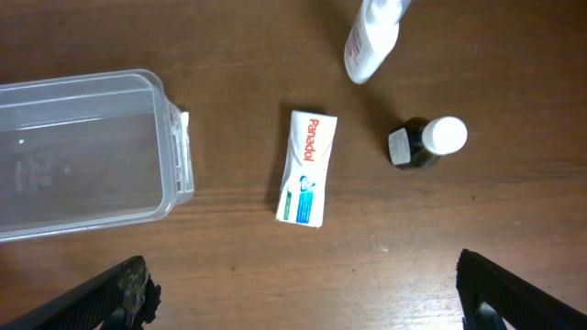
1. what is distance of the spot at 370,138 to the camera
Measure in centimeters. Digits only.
35.4
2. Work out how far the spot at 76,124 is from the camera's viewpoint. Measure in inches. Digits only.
13.9
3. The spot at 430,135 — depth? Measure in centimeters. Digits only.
24.8
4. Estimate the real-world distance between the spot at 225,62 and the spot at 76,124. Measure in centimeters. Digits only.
19.3
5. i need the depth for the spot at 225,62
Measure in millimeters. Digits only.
360
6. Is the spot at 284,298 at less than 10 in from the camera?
No.
